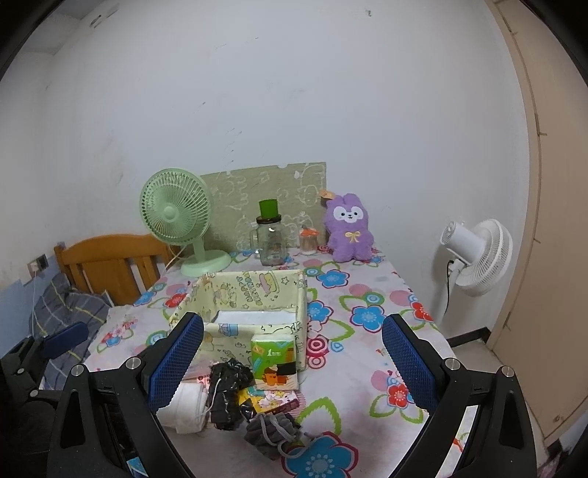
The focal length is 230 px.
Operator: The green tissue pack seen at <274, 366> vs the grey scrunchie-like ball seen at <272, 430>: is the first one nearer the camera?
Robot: no
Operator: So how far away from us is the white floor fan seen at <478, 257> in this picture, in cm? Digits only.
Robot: 57.0
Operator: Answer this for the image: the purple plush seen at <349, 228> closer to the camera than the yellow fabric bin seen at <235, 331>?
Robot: no
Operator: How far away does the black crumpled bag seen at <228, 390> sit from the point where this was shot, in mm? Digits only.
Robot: 230
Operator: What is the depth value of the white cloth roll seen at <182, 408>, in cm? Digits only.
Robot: 22.3
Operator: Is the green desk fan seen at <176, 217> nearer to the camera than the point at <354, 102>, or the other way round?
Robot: green desk fan seen at <176, 217>
